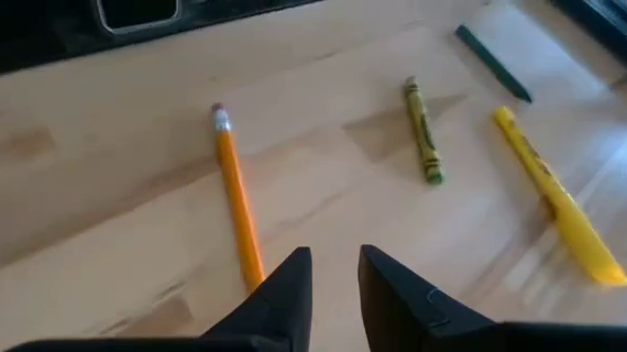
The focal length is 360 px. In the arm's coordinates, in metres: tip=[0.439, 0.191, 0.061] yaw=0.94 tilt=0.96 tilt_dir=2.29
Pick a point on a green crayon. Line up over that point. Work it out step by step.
Green crayon: at (423, 130)
Where the gripper would land: (283, 309)
Error right in the image ≈ 0.087 m
Error up in the image ≈ 0.120 m
Image right, in the arm's axes = (cos(yaw), sin(yaw)) = (cos(0.94), sin(0.94)) = (0.590, 0.808)
Image up, in the arm's axes = (-sin(yaw), cos(yaw)) = (-0.808, 0.590)
Move = error right × image right + error up × image up = 0.087 × (0.590, 0.808) + 0.120 × (-0.808, 0.590) = (-0.046, 0.141) m
New position = tip + move = (0.439, 0.191) + (-0.046, 0.141) = (0.393, 0.332) m
Distance to move = √((-0.046)² + 0.141²) = 0.148 m
Already lined up (within 0.02 m)? 0.148 ≥ 0.02, so no
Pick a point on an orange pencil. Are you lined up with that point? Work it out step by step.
Orange pencil: at (235, 188)
Where the gripper would land: (283, 309)
Error right in the image ≈ -0.027 m
Error up in the image ≈ 0.054 m
Image right, in the arm's axes = (cos(yaw), sin(yaw)) = (cos(0.94), sin(0.94)) = (0.590, 0.808)
Image up, in the arm's axes = (-sin(yaw), cos(yaw)) = (-0.808, 0.590)
Move = error right × image right + error up × image up = -0.027 × (0.590, 0.808) + 0.054 × (-0.808, 0.590) = (-0.060, 0.010) m
New position = tip + move = (0.439, 0.191) + (-0.060, 0.010) = (0.379, 0.201) m
Distance to move = √((-0.060)² + 0.010²) = 0.061 m
Lined up (within 0.02 m)? 0.061 ≥ 0.02, so no
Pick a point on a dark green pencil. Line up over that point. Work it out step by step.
Dark green pencil: at (496, 64)
Where the gripper would land: (283, 309)
Error right in the image ≈ 0.173 m
Error up in the image ≈ 0.213 m
Image right, in the arm's axes = (cos(yaw), sin(yaw)) = (cos(0.94), sin(0.94)) = (0.590, 0.808)
Image up, in the arm's axes = (-sin(yaw), cos(yaw)) = (-0.808, 0.590)
Move = error right × image right + error up × image up = 0.173 × (0.590, 0.808) + 0.213 × (-0.808, 0.590) = (-0.070, 0.265) m
New position = tip + move = (0.439, 0.191) + (-0.070, 0.265) = (0.369, 0.456) m
Distance to move = √((-0.070)² + 0.265²) = 0.274 m
Already lined up (within 0.02 m)? 0.274 ≥ 0.02, so no
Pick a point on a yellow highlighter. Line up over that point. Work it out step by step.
Yellow highlighter: at (557, 205)
Where the gripper would land: (283, 309)
Error right in the image ≈ 0.180 m
Error up in the image ≈ 0.079 m
Image right, in the arm's axes = (cos(yaw), sin(yaw)) = (cos(0.94), sin(0.94)) = (0.590, 0.808)
Image up, in the arm's axes = (-sin(yaw), cos(yaw)) = (-0.808, 0.590)
Move = error right × image right + error up × image up = 0.180 × (0.590, 0.808) + 0.079 × (-0.808, 0.590) = (0.042, 0.192) m
New position = tip + move = (0.439, 0.191) + (0.042, 0.192) = (0.481, 0.383) m
Distance to move = √(0.042² + 0.192²) = 0.197 m
Already lined up (within 0.02 m)? 0.197 ≥ 0.02, so no
